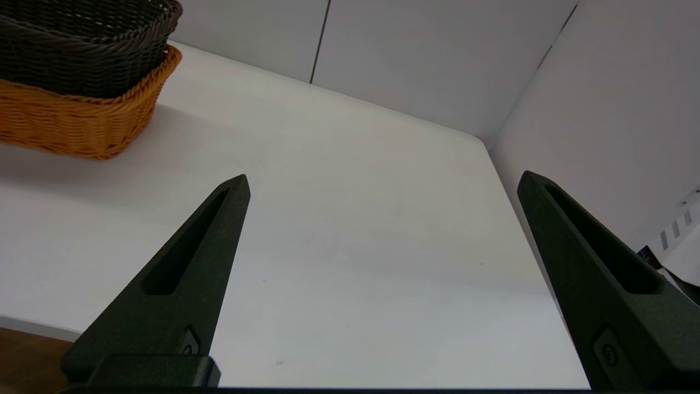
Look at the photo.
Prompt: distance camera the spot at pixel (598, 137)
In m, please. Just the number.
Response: 0.449

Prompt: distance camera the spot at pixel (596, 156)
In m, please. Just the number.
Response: 0.444

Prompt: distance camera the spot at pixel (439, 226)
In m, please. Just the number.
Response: 0.441

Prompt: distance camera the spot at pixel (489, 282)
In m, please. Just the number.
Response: 0.383

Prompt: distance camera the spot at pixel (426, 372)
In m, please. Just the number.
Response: 0.280

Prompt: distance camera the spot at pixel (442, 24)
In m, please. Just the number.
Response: 0.616

